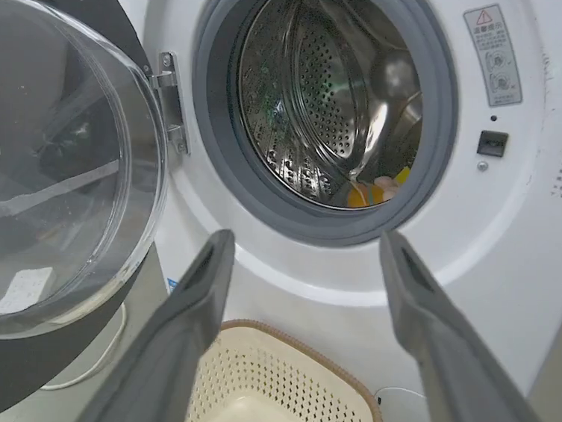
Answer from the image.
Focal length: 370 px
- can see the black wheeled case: No
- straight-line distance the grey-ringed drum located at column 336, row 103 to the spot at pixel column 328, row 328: 48.5 cm
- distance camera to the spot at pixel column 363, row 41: 69.8 cm
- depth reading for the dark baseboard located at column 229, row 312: Dark baseboard not found
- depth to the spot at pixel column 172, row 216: 61.7 cm
